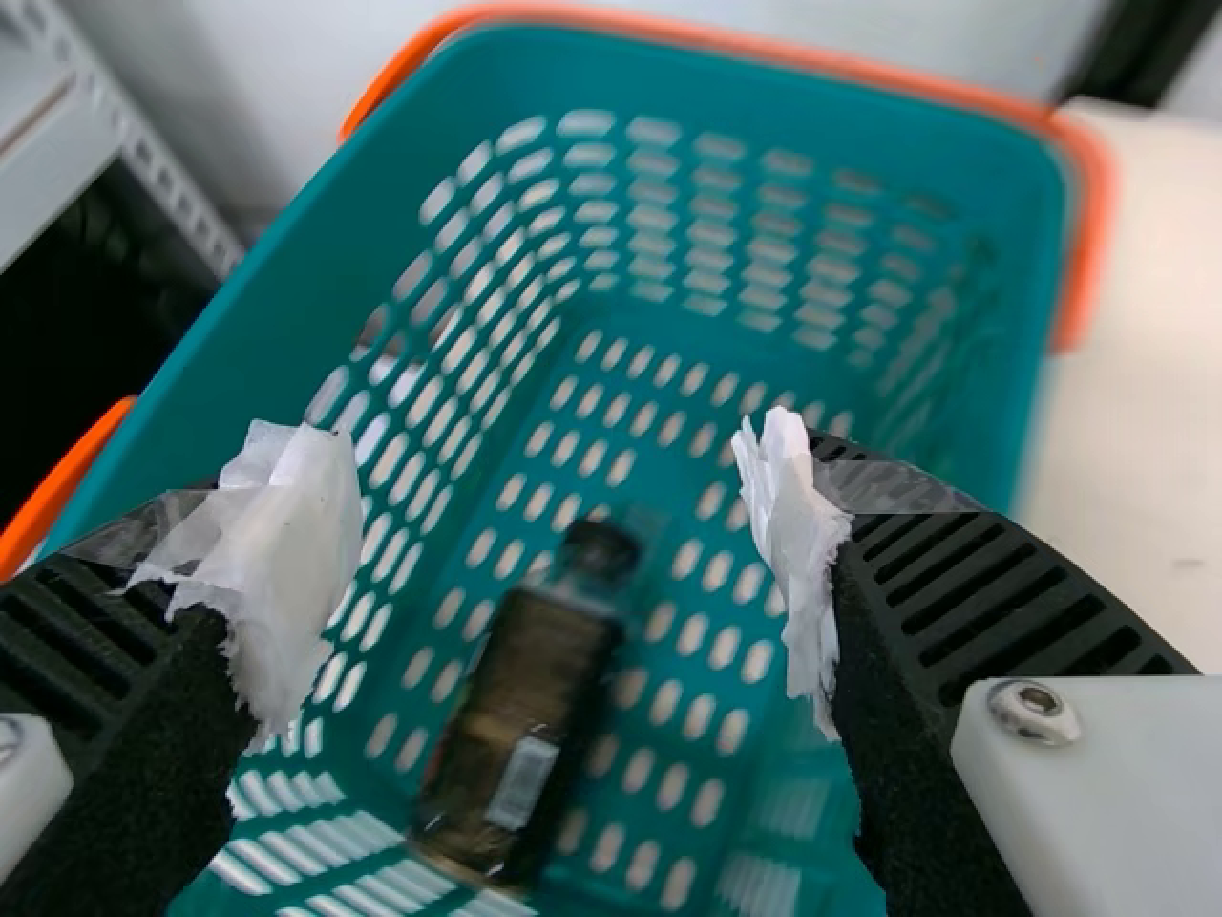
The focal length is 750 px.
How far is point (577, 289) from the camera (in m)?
0.46
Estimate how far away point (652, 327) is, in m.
0.47
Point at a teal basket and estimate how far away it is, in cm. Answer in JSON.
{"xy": [764, 107], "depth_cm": 30.4}
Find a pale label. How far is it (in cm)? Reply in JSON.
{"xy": [524, 780], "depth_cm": 30.6}
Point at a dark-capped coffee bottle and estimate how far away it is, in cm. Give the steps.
Position in the image: (527, 707)
Edges: (458, 878), (611, 522)
Size in pixels = √((611 - 458)² + (878 - 522)²) = 387 px
True size ≈ 16.8 cm
Distance = focal length × true size / size in pixels = 750 × 16.8 / 387 = 32.6 cm
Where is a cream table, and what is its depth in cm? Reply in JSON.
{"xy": [1171, 421], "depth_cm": 25.2}
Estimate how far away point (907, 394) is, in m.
0.36
